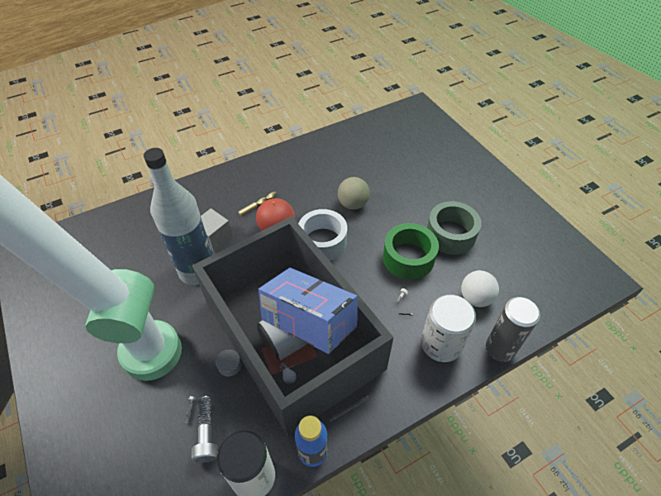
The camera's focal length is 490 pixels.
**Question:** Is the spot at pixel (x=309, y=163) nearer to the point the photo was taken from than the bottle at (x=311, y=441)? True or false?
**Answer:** False.

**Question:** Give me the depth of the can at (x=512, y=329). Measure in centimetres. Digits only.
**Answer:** 76.4

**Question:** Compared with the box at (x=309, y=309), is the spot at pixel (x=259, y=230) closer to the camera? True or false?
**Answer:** False.

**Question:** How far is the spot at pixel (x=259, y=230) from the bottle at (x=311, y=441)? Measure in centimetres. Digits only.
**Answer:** 49.0

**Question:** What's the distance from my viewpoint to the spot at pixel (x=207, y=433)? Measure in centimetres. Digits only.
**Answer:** 75.3

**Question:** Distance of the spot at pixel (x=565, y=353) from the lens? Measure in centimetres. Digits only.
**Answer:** 169.6

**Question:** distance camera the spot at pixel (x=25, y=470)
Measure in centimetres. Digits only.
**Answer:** 147.0

